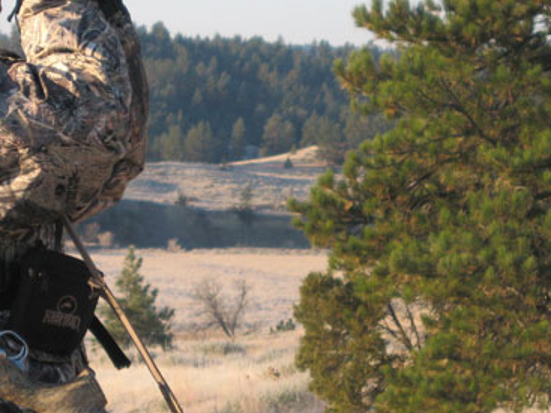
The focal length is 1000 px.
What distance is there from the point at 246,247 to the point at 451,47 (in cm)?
5415

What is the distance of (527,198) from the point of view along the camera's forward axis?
8.07 meters

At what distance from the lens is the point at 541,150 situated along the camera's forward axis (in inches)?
321

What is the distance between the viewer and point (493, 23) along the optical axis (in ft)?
28.5

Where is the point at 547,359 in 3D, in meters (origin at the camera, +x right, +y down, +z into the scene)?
(2.17, 1.23, 8.25)

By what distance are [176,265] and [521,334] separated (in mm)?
42527

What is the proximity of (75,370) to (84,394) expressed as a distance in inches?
10.4

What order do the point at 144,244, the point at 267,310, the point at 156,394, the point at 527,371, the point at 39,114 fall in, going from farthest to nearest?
the point at 144,244 > the point at 267,310 > the point at 156,394 > the point at 527,371 > the point at 39,114

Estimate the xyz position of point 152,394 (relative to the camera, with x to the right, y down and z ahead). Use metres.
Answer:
(-1.89, 2.88, 15.20)

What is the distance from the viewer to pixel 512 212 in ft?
26.3

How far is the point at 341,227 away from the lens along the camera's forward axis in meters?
9.22

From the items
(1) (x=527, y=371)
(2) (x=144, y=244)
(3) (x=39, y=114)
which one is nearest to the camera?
(3) (x=39, y=114)

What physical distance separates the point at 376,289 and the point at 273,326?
73.7 feet

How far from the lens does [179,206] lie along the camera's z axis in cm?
6781

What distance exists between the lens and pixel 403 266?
8103mm

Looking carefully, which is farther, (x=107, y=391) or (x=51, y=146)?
(x=107, y=391)

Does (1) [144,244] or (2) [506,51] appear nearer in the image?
(2) [506,51]

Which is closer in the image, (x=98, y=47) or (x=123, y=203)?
(x=98, y=47)

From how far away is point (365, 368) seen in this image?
9.33 metres

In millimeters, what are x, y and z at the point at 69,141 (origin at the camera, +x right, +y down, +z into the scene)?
(-387, -122, 1855)

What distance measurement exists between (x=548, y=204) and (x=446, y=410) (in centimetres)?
193

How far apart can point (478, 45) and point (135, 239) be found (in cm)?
5454

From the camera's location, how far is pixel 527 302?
26.6 feet
